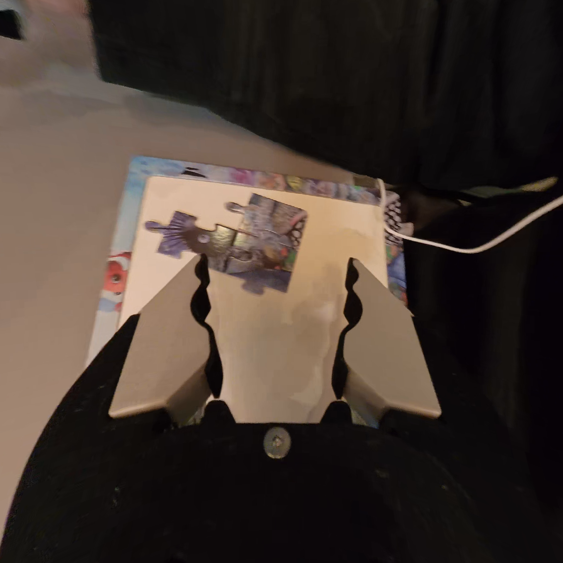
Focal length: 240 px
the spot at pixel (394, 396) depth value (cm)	6
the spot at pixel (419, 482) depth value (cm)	4
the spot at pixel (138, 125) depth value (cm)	18
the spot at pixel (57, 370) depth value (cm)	14
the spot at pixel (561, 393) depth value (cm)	14
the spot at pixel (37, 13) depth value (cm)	19
